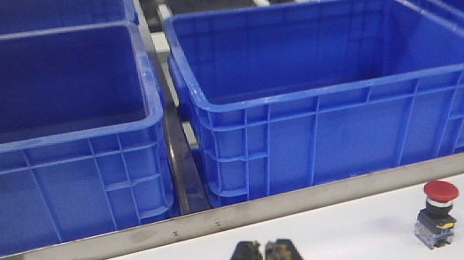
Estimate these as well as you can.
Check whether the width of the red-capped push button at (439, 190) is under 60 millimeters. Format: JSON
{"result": true}
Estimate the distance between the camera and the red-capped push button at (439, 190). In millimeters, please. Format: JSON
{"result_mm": 509}
